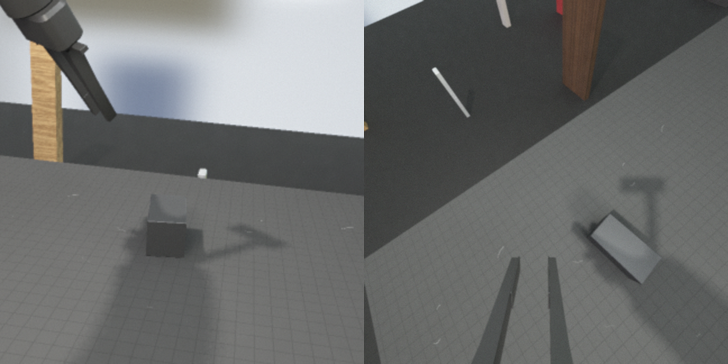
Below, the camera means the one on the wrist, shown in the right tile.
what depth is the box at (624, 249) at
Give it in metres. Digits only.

0.21

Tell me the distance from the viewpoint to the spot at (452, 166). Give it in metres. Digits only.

1.43

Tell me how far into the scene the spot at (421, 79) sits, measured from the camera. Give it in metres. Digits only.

1.93

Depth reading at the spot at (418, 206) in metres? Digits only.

1.31

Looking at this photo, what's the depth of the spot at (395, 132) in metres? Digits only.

1.65

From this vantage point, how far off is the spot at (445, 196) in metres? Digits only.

1.33

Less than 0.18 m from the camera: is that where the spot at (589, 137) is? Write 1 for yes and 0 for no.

0

